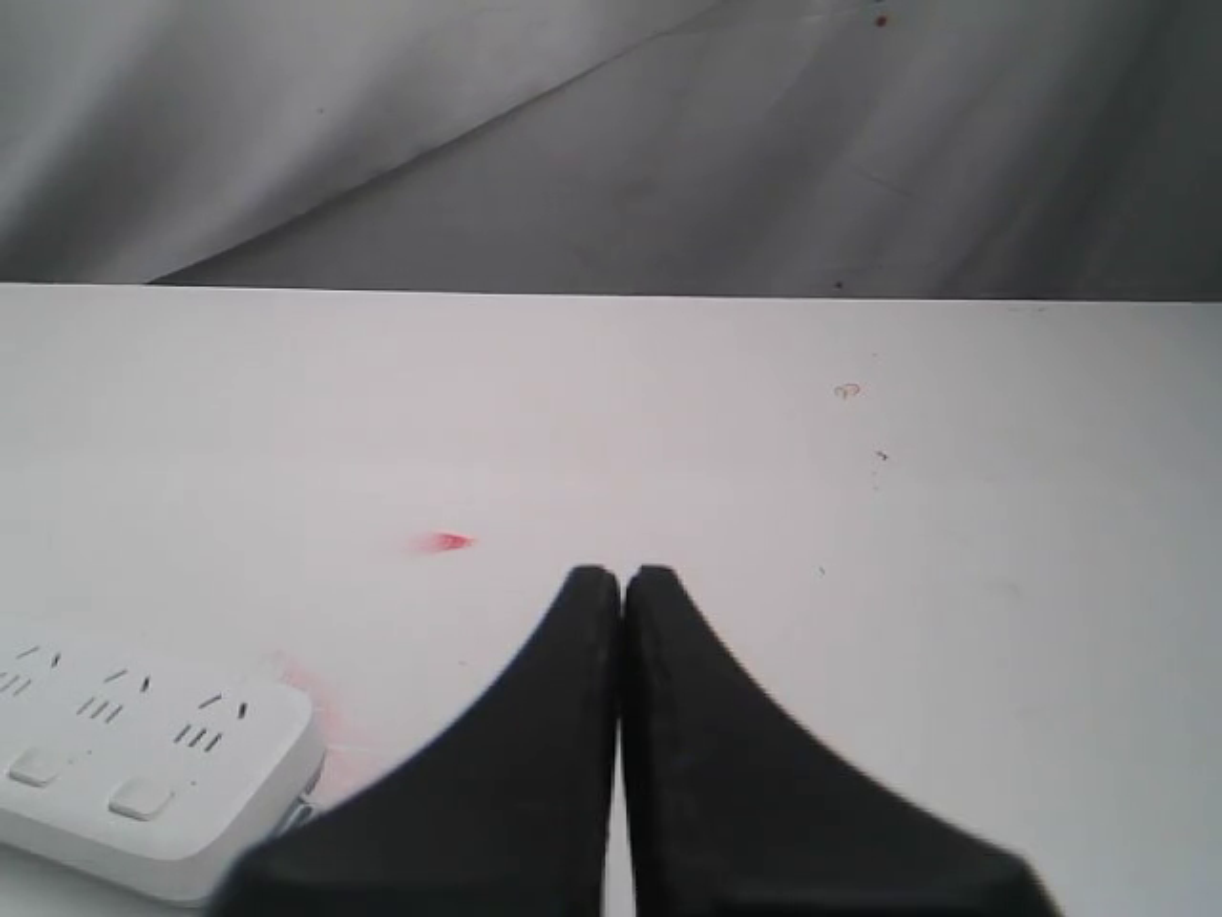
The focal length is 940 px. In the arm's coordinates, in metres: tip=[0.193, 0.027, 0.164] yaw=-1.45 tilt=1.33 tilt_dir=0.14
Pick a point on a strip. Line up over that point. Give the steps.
Strip: at (132, 767)
Where the gripper would land: below the picture
Offset right in the picture ≈ -0.158 m
Offset up in the picture ≈ 0.107 m
Picture right, in the arm's axes = (cos(yaw), sin(yaw)) = (cos(-1.45), sin(-1.45)) = (0.121, -0.993)
Picture up, in the arm's axes = (-sin(yaw), cos(yaw)) = (0.993, 0.121)
Move = offset right * picture right + offset up * picture up = -0.158 * (0.121, -0.993) + 0.107 * (0.993, 0.121) = (0.087, 0.170) m
Target = tip + move = (0.193, 0.027) + (0.087, 0.170) = (0.280, 0.197) m
Distance to move = sqrt(0.087^2 + 0.170^2) = 0.191 m
Lined up before the move (within 0.02 m)? 0.191 >= 0.02, so no
